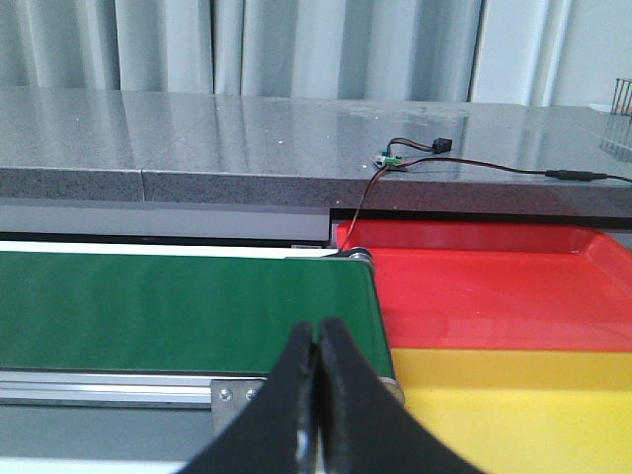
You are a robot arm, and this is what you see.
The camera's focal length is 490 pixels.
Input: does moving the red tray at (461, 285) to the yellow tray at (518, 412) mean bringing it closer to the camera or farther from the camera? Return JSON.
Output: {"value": "closer"}
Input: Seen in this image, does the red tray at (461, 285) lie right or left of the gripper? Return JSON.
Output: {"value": "right"}
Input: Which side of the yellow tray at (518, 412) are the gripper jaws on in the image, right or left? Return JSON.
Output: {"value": "left"}
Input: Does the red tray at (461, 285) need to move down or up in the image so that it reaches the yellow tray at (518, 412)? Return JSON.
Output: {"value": "down"}
